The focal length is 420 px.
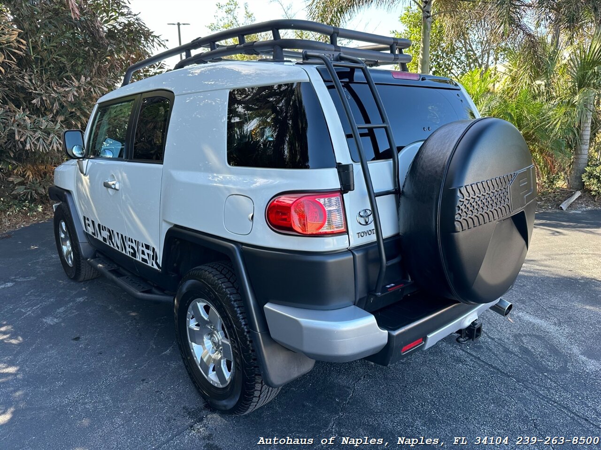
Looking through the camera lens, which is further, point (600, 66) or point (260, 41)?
point (600, 66)

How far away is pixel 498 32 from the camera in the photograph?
9.09 metres

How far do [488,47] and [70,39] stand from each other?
37.9 feet

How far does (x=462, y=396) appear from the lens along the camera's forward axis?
257 centimetres

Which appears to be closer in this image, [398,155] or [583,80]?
[398,155]

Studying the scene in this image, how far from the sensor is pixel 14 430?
2.36 metres

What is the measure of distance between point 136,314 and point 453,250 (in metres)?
2.94

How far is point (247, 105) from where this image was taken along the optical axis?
2.21 m

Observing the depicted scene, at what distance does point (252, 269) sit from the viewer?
6.78 ft

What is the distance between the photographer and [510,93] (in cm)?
894

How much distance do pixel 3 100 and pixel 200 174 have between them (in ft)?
21.2

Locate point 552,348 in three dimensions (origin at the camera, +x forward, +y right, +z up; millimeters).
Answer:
(3109, 1884, -922)

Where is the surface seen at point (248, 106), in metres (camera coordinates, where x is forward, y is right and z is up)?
(2.20, -0.28, 0.63)

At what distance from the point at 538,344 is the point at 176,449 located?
2.66 metres

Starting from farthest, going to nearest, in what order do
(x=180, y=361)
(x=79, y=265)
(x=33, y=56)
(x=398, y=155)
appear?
(x=33, y=56)
(x=79, y=265)
(x=180, y=361)
(x=398, y=155)

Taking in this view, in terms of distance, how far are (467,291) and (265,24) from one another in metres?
1.80

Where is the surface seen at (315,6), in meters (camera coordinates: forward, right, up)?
(9.78, 0.35, 5.15)

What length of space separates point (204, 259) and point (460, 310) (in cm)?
154

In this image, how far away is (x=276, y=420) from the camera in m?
2.39

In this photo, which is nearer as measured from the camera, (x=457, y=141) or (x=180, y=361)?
(x=457, y=141)

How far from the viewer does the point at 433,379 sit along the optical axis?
108 inches

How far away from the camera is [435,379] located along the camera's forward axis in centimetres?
275

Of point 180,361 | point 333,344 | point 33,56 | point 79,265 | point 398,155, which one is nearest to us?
point 333,344
